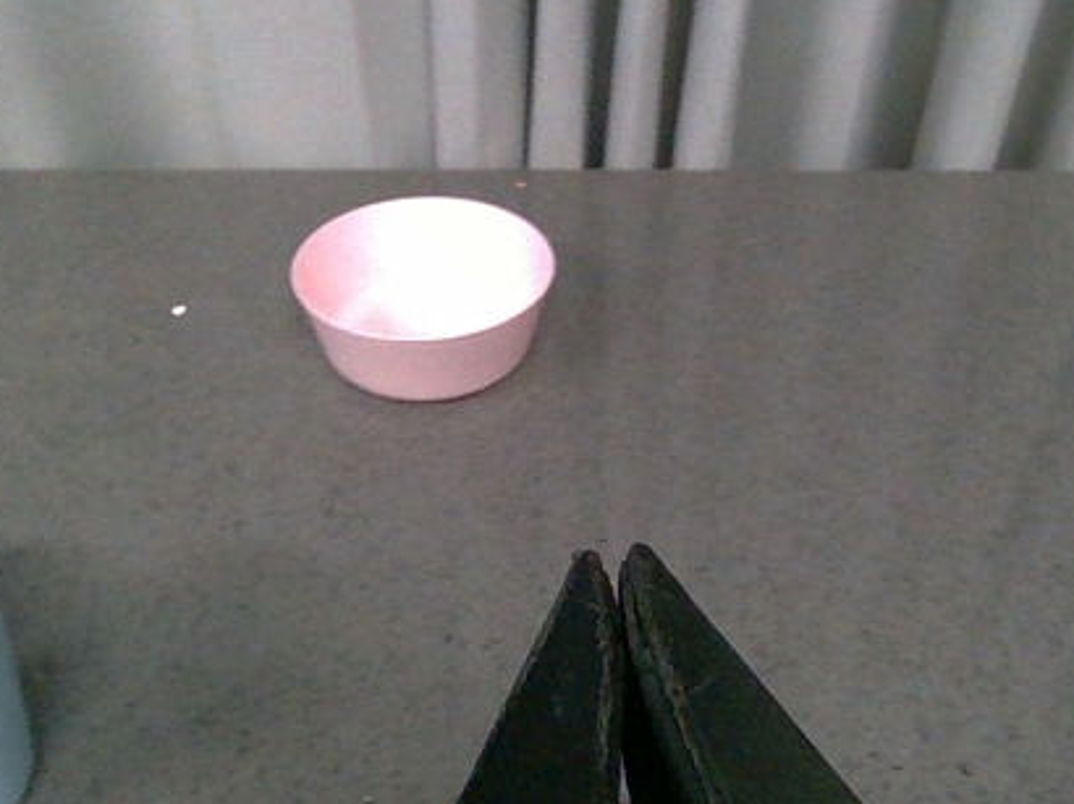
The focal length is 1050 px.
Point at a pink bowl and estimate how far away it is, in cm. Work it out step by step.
Pixel: (417, 292)
Edges: (299, 298), (540, 298)
Size in pixels = 540 - 299 = 241 px
Physical size ~ 11.1 cm
Distance = focal length * physical size / size in pixels = 1050 * 11.1 / 241 = 48.4 cm
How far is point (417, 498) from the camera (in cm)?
42.1
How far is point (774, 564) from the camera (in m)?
0.393
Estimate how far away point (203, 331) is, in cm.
51.4
